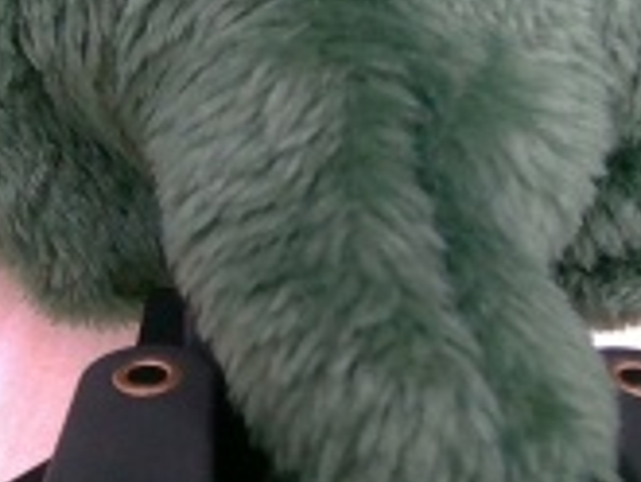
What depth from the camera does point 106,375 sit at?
0.077m

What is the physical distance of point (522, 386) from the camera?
0.066m

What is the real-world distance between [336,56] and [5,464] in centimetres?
10.9

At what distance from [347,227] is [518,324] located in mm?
15

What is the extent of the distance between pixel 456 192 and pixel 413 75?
0.034 ft

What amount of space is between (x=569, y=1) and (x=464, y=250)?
2.6 centimetres

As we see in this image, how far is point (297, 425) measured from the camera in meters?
0.068

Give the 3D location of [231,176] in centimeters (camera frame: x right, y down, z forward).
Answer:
(-0.8, -0.6, 7.1)

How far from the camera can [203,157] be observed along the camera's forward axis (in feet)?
0.239

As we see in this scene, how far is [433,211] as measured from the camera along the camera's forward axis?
0.069 metres

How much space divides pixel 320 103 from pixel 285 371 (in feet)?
0.072

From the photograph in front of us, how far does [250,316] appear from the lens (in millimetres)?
70

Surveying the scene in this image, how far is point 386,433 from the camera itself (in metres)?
0.064

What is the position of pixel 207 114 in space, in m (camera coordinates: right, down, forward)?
(-0.010, -0.011, 0.073)

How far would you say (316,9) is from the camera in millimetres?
71

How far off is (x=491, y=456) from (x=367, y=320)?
1.3 centimetres

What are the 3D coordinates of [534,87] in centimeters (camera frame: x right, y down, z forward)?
(1.9, -1.4, 7.5)

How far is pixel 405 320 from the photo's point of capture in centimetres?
6.6
